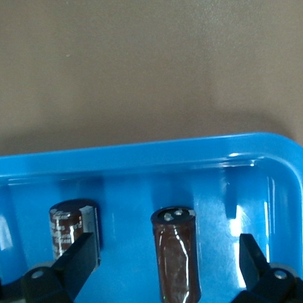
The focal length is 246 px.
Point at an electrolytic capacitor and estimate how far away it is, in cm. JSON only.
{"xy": [179, 256], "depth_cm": 14.8}
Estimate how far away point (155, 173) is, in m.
0.172
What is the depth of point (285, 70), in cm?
15.4
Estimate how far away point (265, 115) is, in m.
0.160
